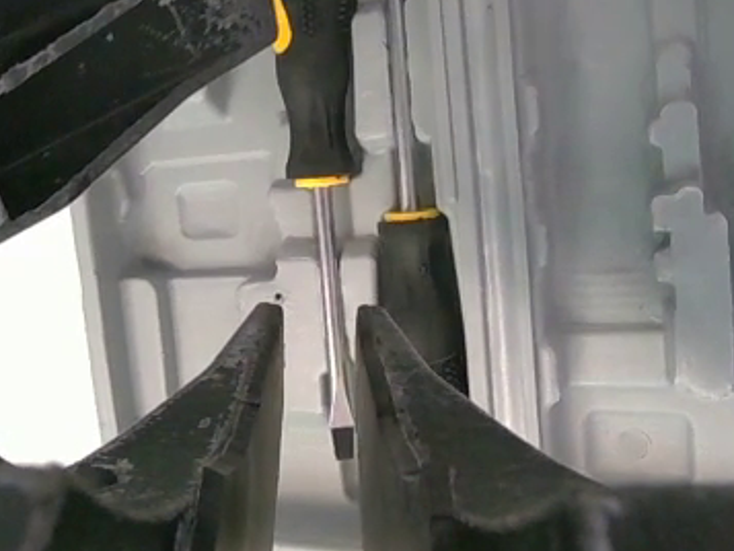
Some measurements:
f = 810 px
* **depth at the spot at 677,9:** 0.186 metres
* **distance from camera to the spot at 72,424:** 0.280 metres
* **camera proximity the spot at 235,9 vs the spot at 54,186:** the spot at 54,186
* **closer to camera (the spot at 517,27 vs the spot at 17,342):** the spot at 517,27
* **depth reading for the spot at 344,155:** 0.205 metres
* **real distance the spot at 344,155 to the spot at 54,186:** 0.085 metres
